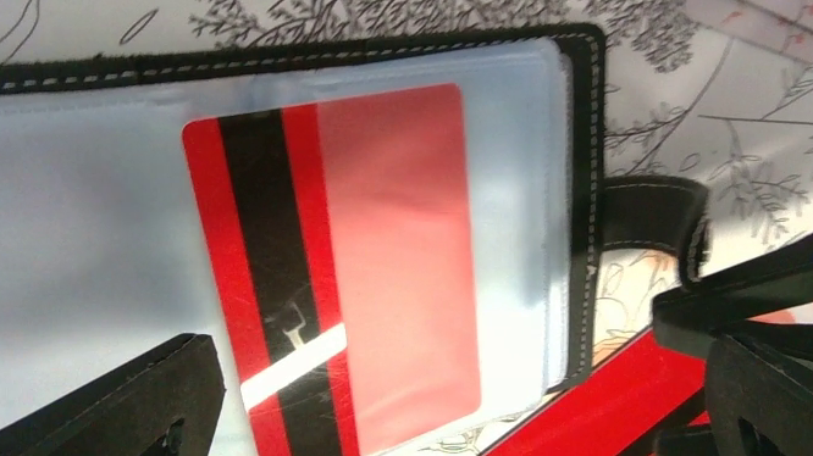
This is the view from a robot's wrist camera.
<question>need to line up on the red card near 328,179, how much each way
Report lengths in centimetres. Answer in a sentence.</question>
<answer>I'd say 3 centimetres left and 3 centimetres up.</answer>
<question>how far is the hand from the card holder near 84,103 at the finger tips
Report lengths in centimetres. Tell me briefly.</question>
<answer>approx 8 centimetres</answer>
<question>How far in the gripper's pointing direction does the red card near 328,179 lie beyond the fingertips? Report lengths in centimetres. Tell me briefly.</question>
<answer>Around 2 centimetres forward.</answer>
